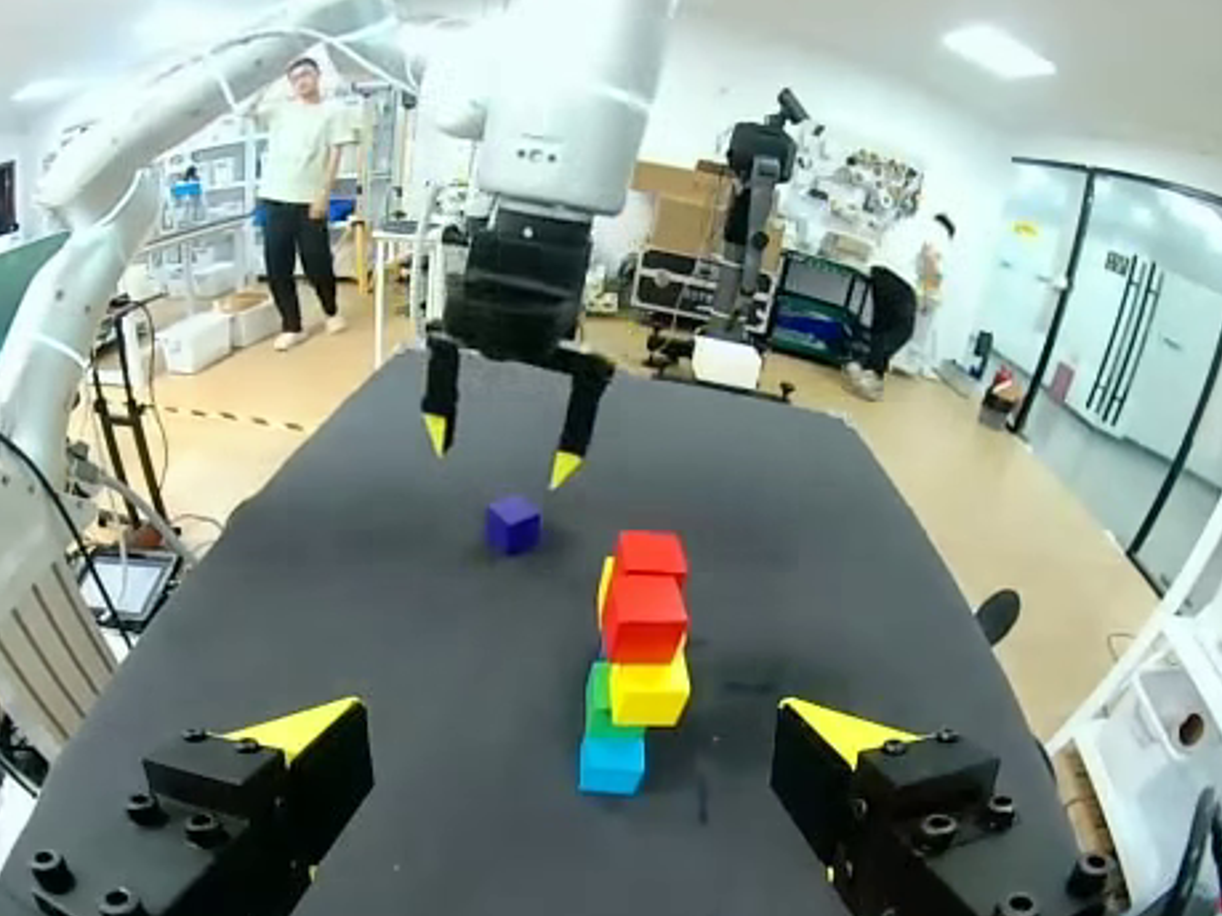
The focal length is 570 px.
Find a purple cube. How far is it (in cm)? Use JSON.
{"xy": [512, 517], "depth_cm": 42.6}
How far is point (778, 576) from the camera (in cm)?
45.9
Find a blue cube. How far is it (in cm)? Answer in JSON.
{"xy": [613, 762], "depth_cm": 26.7}
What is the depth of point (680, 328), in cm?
344.6
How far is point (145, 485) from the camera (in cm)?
154.5
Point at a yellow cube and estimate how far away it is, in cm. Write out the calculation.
Location: (648, 690)
Endpoints: (612, 697), (690, 684)
Apparent size = √((690 - 612)² + (697 - 684)²) = 79 px
Physical size ≈ 3.5 cm
Depth = focal length × physical size / apparent size = 570 × 3.5 / 79 = 25.3 cm
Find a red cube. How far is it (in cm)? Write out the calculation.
Location: (642, 608)
Endpoints: (645, 576), (645, 661)
Apparent size = 661 - 576 = 85 px
Physical size ≈ 3.8 cm
Depth = focal length × physical size / apparent size = 570 × 3.8 / 85 = 25.5 cm
